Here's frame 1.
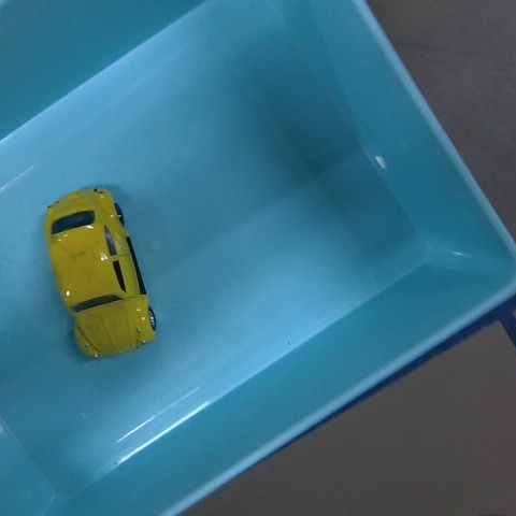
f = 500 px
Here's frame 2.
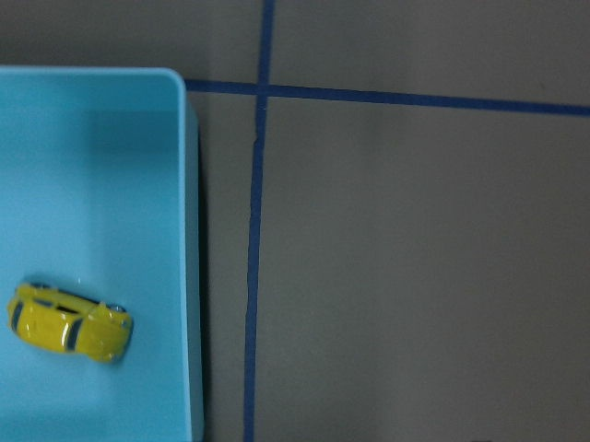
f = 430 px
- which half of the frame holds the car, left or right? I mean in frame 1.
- left
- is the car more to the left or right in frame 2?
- left
